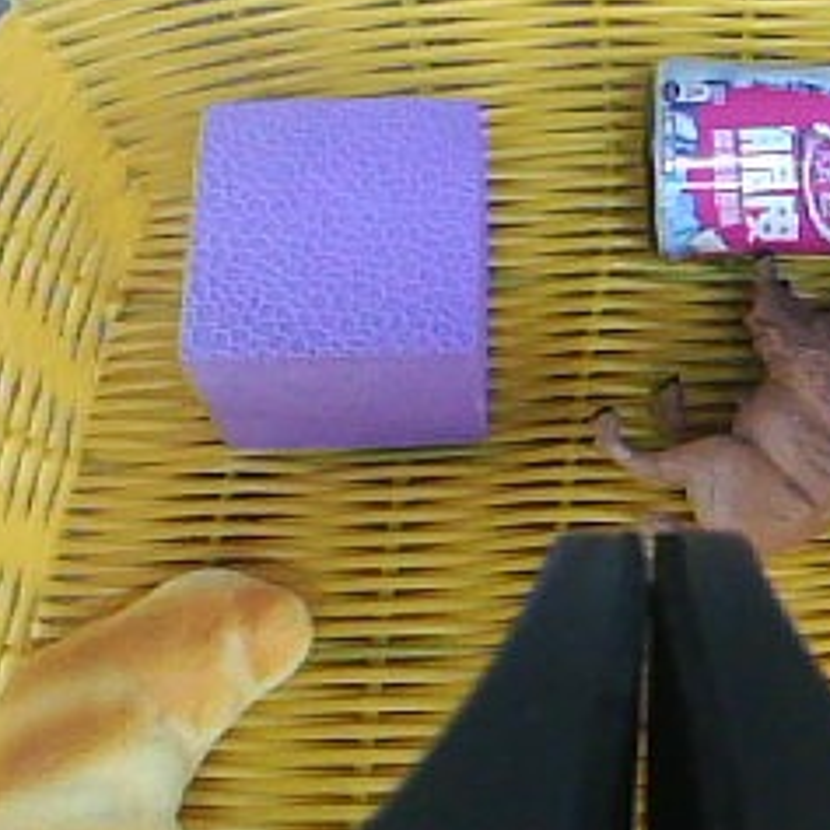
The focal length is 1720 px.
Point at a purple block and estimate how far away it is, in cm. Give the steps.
Pixel: (334, 288)
Edge pixels: (336, 99), (336, 446)
Apparent size = 446 - 99 = 347 px
Actual size: about 7.8 cm
Distance from the camera = focal length * actual size / apparent size = 1720 * 7.8 / 347 = 38.7 cm
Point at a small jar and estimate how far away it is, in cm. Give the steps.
Pixel: (793, 159)
Edge pixels: (824, 68), (824, 253)
Apparent size = 253 - 68 = 185 px
Actual size: about 4.2 cm
Distance from the camera = focal length * actual size / apparent size = 1720 * 4.2 / 185 = 39.0 cm
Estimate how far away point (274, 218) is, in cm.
36.2
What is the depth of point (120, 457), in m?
0.401
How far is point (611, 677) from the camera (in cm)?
9.1
